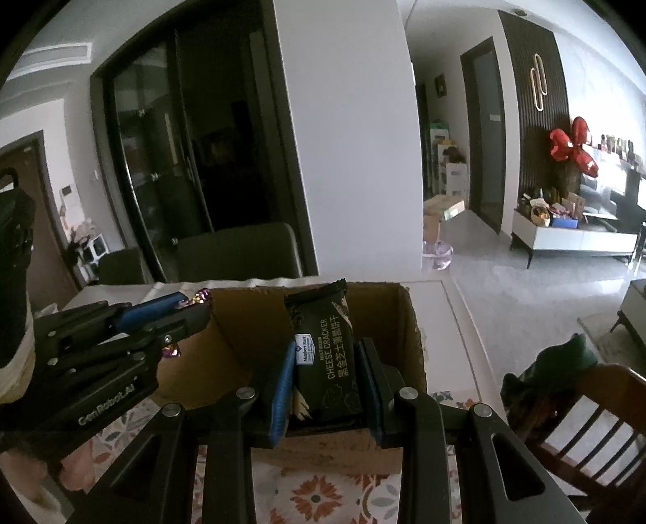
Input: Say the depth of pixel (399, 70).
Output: roughly 88.2 centimetres
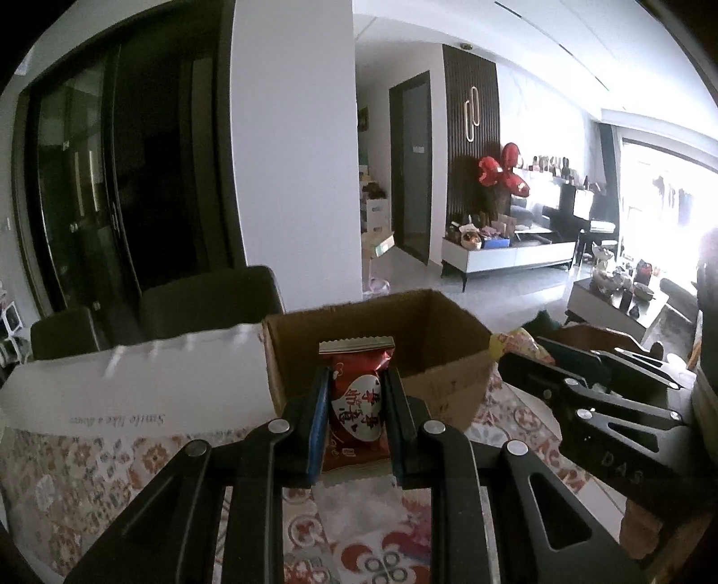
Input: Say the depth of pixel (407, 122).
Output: roughly 269.9 centimetres
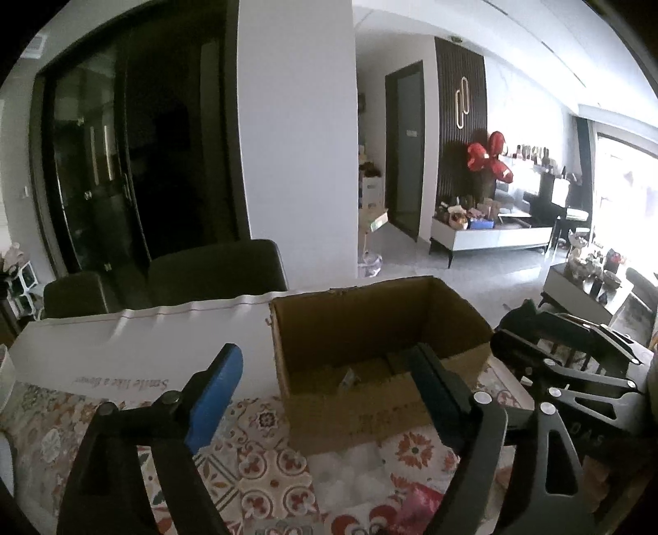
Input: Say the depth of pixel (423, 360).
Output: roughly 9.9 centimetres
